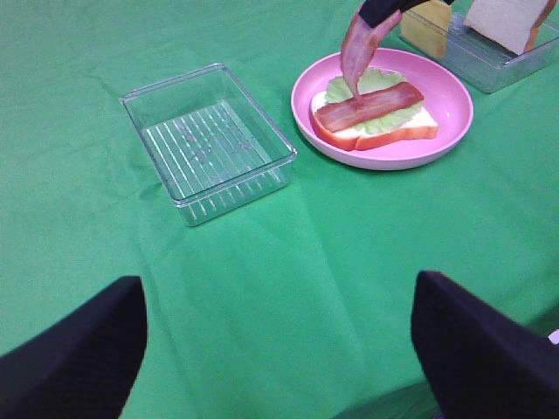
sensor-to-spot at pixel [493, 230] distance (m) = 0.425
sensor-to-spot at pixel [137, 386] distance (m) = 0.340
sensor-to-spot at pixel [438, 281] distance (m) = 0.109
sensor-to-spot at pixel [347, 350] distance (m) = 0.353
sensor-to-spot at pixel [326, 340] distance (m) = 0.358
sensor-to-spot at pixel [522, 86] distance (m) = 0.567
